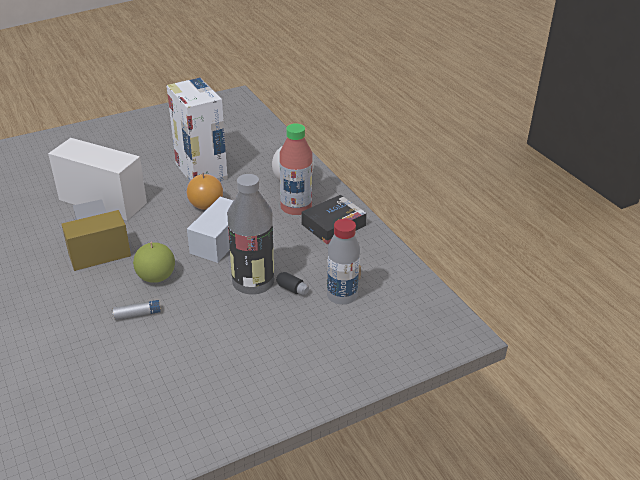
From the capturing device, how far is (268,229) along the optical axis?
1090 mm

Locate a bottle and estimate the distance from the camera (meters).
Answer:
(250, 238), 1.080 meters

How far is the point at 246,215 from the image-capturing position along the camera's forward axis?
106.5 centimetres

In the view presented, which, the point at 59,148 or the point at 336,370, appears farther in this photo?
the point at 59,148

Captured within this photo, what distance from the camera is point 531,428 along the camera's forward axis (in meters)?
1.906

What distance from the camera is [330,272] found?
1.105m

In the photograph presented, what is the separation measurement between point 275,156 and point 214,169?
0.112 m

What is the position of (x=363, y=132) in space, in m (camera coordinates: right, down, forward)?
(0.173, -0.426, 3.056)

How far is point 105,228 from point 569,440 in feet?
4.195

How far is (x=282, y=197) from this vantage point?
1.298 m

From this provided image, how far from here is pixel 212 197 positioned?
1283 mm

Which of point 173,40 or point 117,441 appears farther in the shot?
point 173,40

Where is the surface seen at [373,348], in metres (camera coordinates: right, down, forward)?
(0.074, 0.149, 1.060)

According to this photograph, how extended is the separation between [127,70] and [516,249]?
1967 mm

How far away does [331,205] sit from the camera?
1.280 metres

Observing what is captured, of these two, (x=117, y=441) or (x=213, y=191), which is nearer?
(x=117, y=441)

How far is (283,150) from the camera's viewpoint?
1.248 m

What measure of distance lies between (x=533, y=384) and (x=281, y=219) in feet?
3.420
